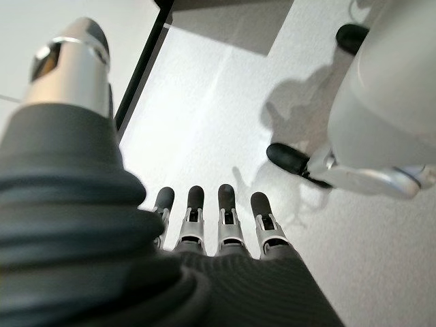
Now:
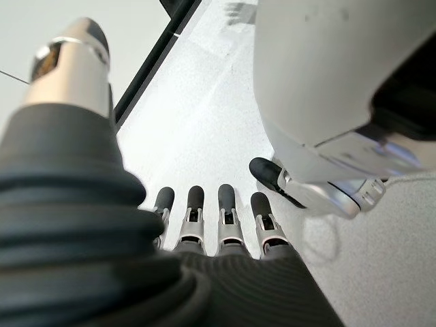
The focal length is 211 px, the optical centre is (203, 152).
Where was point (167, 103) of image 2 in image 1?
[169, 100]
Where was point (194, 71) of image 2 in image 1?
[193, 62]
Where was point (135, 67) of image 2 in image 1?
[132, 67]
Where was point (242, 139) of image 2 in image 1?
[254, 127]
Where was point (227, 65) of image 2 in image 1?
[227, 51]
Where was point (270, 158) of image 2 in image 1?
[286, 142]
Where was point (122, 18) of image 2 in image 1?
[112, 16]
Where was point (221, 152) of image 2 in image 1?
[234, 143]
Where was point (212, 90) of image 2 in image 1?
[214, 80]
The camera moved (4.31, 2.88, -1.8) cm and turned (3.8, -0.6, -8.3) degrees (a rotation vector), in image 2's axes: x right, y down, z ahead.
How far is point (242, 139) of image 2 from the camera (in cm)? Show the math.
Match in image 1: (254, 127)
Lens distortion: small
Corrected for the turn = (254, 127) rotated by (-3.8, 0.6, 8.3) degrees = (258, 149)
Shift in x = 258 - 242 = 16 px
Pixels from centre = 258 - 203 = 55 px
Depth = (focal length * move right - pixels from centre * move ahead) / shift = (211 * 4.31 - 55 * (-1.8)) / 16 = (909.41 - (-99)) / 16 = 1008.41 / 16 = 63.0 cm
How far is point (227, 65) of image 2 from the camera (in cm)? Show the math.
Match in image 1: (227, 51)
Lens distortion: small
Corrected for the turn = (227, 51) rotated by (-3.8, 0.6, 8.3) degrees = (241, 72)
Shift in x = 241 - 227 = 14 px
Pixels from centre = 241 - 203 = 38 px
Depth = (focal length * move right - pixels from centre * move ahead) / shift = (211 * 4.31 - 38 * (-1.8)) / 14 = (909.41 - (-68.4)) / 14 = 977.81 / 14 = 69.8 cm
